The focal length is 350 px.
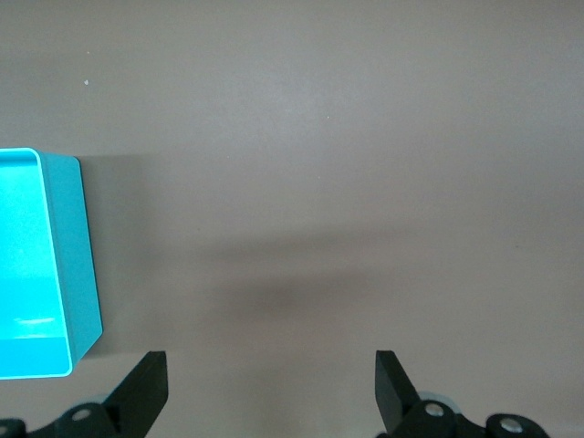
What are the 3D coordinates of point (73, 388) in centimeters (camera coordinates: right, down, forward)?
(-38.9, 29.0, 61.5)

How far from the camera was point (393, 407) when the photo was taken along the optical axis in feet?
0.403

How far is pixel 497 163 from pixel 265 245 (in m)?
0.390

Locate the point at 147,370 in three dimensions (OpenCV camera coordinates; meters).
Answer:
(-0.055, 0.055, 0.130)

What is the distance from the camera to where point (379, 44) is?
522mm

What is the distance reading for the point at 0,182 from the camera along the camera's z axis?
552 mm

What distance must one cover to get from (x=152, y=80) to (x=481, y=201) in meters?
0.544

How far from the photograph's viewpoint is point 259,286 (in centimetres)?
58.5

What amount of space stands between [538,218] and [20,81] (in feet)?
2.739

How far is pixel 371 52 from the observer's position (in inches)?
20.62

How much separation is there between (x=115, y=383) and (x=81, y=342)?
0.443ft

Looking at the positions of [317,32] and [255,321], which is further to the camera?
[255,321]

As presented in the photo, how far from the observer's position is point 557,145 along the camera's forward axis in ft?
1.801

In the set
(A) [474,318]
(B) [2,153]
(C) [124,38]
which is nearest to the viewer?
(B) [2,153]

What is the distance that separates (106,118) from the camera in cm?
53.7

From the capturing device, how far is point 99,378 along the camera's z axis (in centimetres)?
61.2

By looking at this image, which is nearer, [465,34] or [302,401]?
[465,34]
